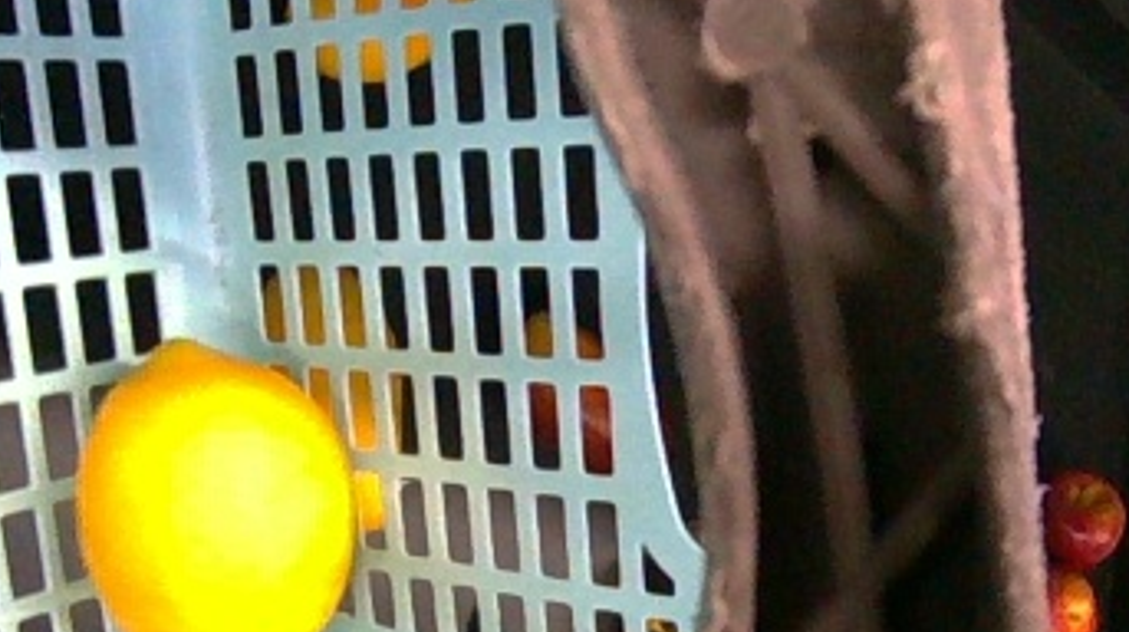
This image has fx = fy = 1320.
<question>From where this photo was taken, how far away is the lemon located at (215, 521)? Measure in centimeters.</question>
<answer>30cm</answer>
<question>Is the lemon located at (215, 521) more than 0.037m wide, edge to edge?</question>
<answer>Yep</answer>
